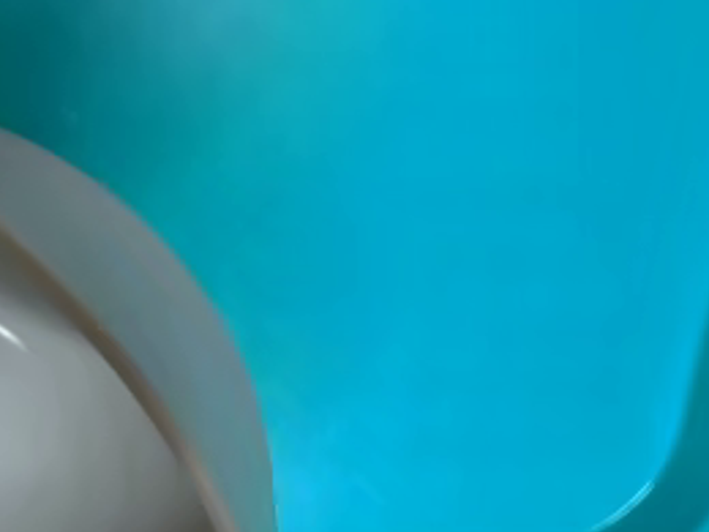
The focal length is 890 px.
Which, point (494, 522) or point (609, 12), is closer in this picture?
point (609, 12)

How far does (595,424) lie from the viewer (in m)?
0.257

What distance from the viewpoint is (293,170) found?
211 millimetres

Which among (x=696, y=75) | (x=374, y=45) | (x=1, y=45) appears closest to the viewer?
(x=1, y=45)

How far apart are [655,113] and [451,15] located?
0.062 m

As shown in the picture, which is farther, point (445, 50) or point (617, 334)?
point (617, 334)

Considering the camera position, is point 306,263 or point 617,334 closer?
point 306,263

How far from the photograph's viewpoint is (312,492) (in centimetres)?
23.5

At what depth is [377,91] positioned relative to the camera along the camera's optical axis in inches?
8.36

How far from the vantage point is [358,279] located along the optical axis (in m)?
0.224

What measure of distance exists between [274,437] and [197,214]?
0.062 m

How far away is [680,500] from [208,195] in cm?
16.4

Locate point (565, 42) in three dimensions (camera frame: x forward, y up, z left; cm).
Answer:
(22.3, 5.4, -5.1)

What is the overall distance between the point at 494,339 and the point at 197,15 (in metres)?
0.113

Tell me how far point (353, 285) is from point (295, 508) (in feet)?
0.207

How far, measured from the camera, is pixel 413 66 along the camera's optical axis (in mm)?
213

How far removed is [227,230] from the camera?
0.690ft

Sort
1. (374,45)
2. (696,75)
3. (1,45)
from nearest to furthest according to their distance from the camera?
(1,45), (374,45), (696,75)

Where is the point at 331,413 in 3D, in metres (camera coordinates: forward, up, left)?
(0.231, -0.039, 0.006)

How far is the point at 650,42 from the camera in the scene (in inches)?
9.03

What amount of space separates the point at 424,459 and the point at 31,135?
132 millimetres

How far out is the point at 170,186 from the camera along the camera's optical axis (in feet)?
0.668

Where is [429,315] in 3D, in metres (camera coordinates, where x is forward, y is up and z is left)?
(0.232, -0.013, -0.019)
